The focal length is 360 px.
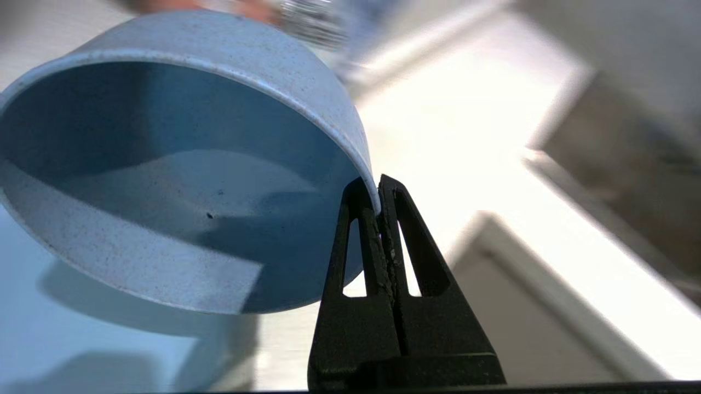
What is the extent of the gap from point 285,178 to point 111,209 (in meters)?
0.08

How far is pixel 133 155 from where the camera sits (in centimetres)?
15.3

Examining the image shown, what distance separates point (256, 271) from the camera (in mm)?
174

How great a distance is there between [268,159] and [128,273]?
0.257 feet

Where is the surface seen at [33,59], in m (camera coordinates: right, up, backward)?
(-0.248, 0.111, -0.275)

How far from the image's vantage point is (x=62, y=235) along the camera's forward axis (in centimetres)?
13.1

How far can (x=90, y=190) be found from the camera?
0.14 meters

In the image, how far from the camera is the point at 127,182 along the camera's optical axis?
15.4cm

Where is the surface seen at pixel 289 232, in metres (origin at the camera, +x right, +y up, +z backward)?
(-0.031, -0.016, -0.179)

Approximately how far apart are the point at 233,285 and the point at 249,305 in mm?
13

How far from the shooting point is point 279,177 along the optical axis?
0.18 m

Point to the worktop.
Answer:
[466, 136]

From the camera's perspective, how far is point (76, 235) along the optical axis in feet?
0.45

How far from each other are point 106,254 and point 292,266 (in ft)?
0.26

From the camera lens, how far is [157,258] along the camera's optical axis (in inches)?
6.25
